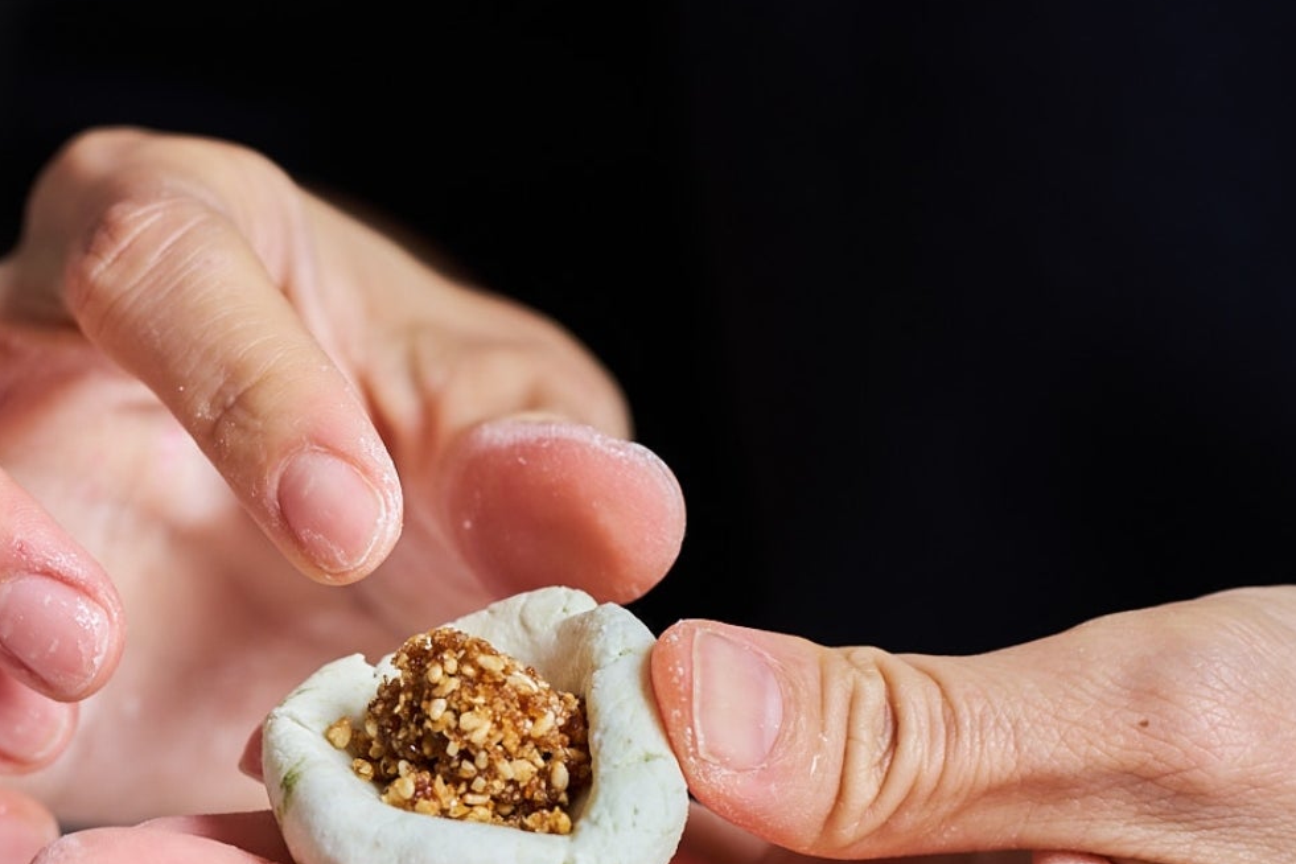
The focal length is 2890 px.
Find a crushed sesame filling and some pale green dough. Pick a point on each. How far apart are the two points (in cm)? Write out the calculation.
Crushed sesame filling: pixel (470, 736), depth ~ 30.6 cm
Pale green dough: pixel (493, 854), depth ~ 29.6 cm
Offset in the image plane ~ 1.2 cm
Depth offset = 30.6 - 29.6 = 1.0 cm
Distance = sqrt(offset in the image plane**2 + depth offset**2) = sqrt(1.2**2 + 1.0**2) = 1.6 cm
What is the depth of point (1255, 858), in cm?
30.4
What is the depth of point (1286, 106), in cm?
42.2
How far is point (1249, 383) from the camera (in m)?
0.431
